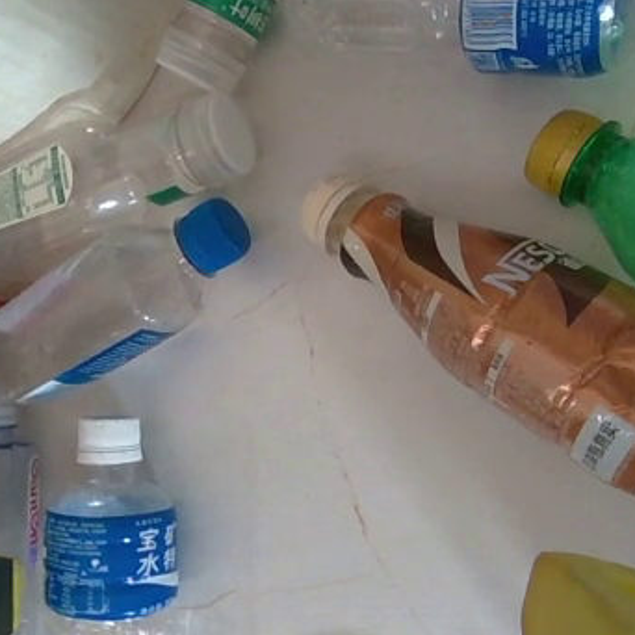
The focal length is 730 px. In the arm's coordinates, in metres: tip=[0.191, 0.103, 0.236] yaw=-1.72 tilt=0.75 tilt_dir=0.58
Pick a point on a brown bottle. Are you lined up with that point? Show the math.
Brown bottle: pixel (595, 362)
Where the gripper would land if lowered vertically: (522, 444)
Gap right in the picture ≈ 0.031 m
Gap up in the picture ≈ 0.031 m
Picture right, in the arm's axes = (cos(yaw), sin(yaw)) = (cos(-1.72), sin(-1.72)) = (-0.149, -0.989)
Picture up, in the arm's axes = (-sin(yaw), cos(yaw)) = (0.989, -0.149)
Move = gap right × picture right + gap up × picture up = 0.031 × (-0.149, -0.989) + 0.031 × (0.989, -0.149) = (0.026, -0.035) m
Target = tip + move = (0.191, 0.103) + (0.026, -0.035) = (0.217, 0.068) m
Length of the move = √(0.026² + (-0.035)²) = 0.044 m
Lined up (within 0.02 m)? 0.044 ≥ 0.02, so no
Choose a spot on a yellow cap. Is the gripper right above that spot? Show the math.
Yellow cap: pixel (567, 134)
Where the gripper would land if lowered vertically: (522, 444)
Gap right in the picture ≈ 0.023 m
Gap up in the picture ≈ 0.110 m
Picture right, in the arm's axes = (cos(yaw), sin(yaw)) = (cos(-1.72), sin(-1.72)) = (-0.149, -0.989)
Picture up, in the arm's axes = (-sin(yaw), cos(yaw)) = (0.989, -0.149)
Move = gap right × picture right + gap up × picture up = 0.023 × (-0.149, -0.989) + 0.110 × (0.989, -0.149) = (0.105, -0.039) m
Target = tip + move = (0.191, 0.103) + (0.105, -0.039) = (0.296, 0.064) m
Length of the move = √(0.105² + (-0.039)²) = 0.112 m
Lined up (within 0.02 m)? 0.112 ≥ 0.02, so no
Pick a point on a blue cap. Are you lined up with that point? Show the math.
Blue cap: pixel (210, 233)
Where the gripper would land if lowered vertically: (522, 444)
Gap right in the picture ≈ -0.118 m
Gap up in the picture ≈ 0.088 m
Picture right, in the arm's axes = (cos(yaw), sin(yaw)) = (cos(-1.72), sin(-1.72)) = (-0.149, -0.989)
Picture up, in the arm's axes = (-sin(yaw), cos(yaw)) = (0.989, -0.149)
Move = gap right × picture right + gap up × picture up = -0.118 × (-0.149, -0.989) + 0.088 × (0.989, -0.149) = (0.105, 0.104) m
Target = tip + move = (0.191, 0.103) + (0.105, 0.104) = (0.296, 0.207) m
Length of the move = √(0.105² + 0.104²) = 0.148 m
Lined up (within 0.02 m)? 0.148 ≥ 0.02, so no
